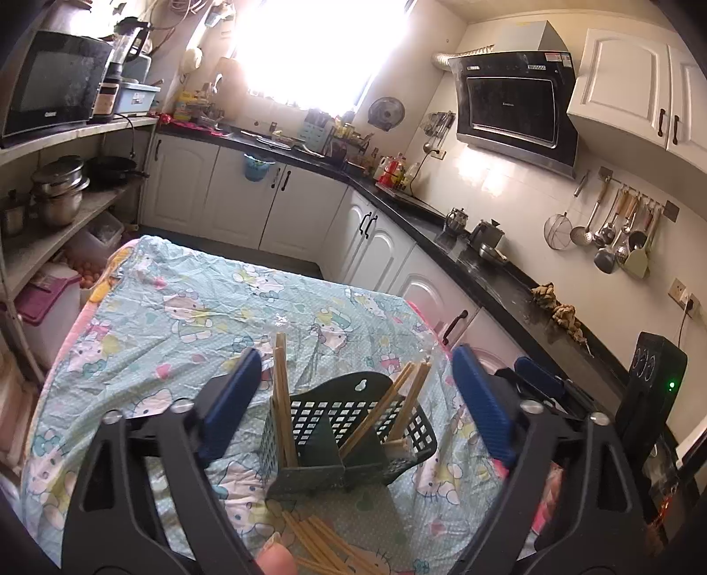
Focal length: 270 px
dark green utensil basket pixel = (346, 429)
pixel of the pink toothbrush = not in view
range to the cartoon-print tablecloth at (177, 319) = 0.38 m
